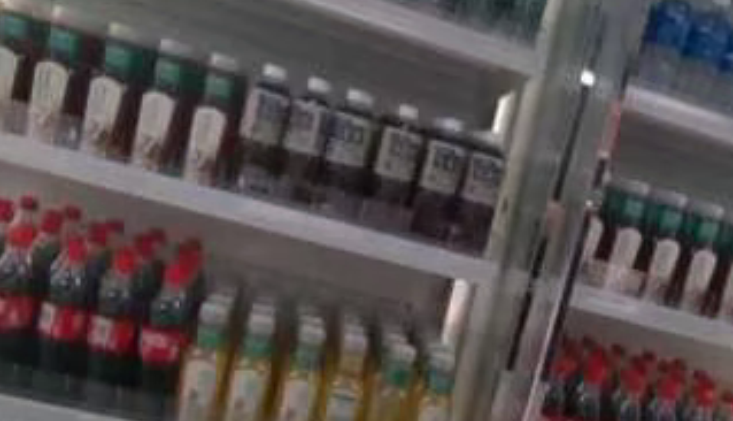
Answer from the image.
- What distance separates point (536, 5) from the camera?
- 125.2 cm
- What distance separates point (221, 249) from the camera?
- 146.1 cm
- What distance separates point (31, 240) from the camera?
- 117.6 cm
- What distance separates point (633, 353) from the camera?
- 154.7 cm
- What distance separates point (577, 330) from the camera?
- 152.4 cm
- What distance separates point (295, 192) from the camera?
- 119.5 cm
